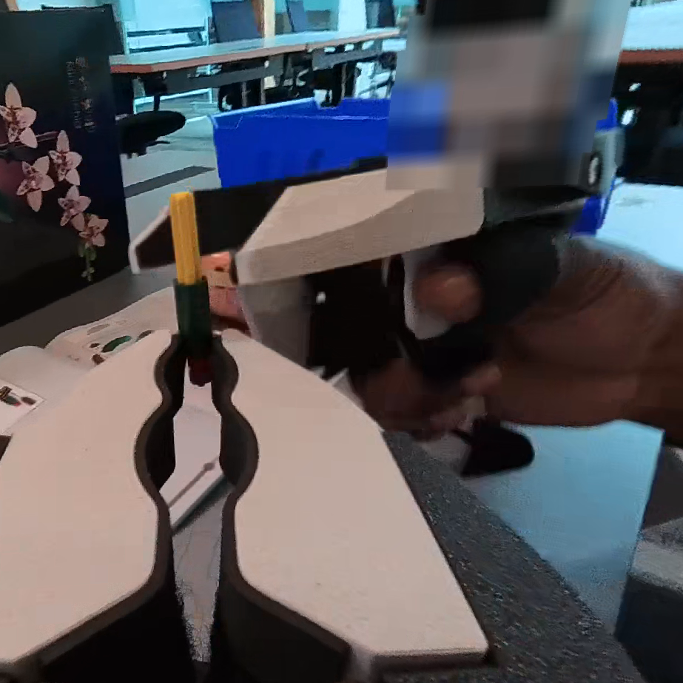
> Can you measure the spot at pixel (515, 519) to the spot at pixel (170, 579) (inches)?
Estimated: 8.0 in.
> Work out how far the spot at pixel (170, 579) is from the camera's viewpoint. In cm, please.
About 7.2 cm from the camera.
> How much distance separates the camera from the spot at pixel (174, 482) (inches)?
I'd estimate 9.7 in.
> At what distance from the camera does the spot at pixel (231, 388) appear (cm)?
Close to 10.4 cm.
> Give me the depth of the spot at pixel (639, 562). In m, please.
Somewhere near 1.210 m.
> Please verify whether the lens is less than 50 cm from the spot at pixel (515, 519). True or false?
true
